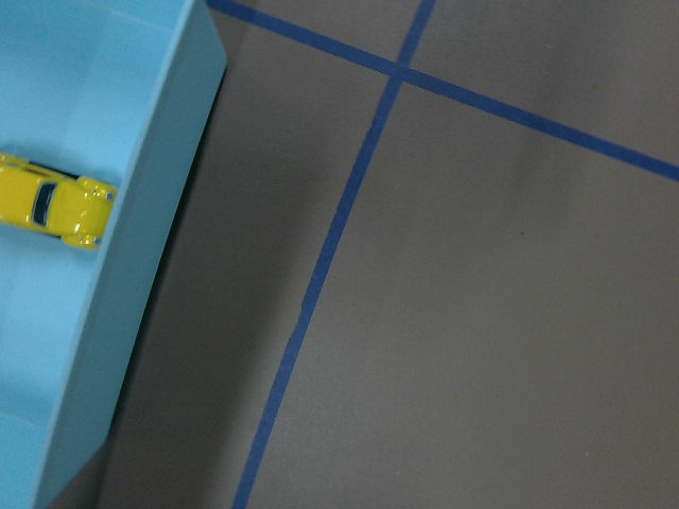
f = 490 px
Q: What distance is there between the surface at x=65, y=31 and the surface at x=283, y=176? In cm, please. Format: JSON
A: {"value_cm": 19.4}
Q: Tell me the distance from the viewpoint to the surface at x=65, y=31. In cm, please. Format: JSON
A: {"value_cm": 36.1}
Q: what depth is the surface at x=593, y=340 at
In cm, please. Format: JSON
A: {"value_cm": 35.9}
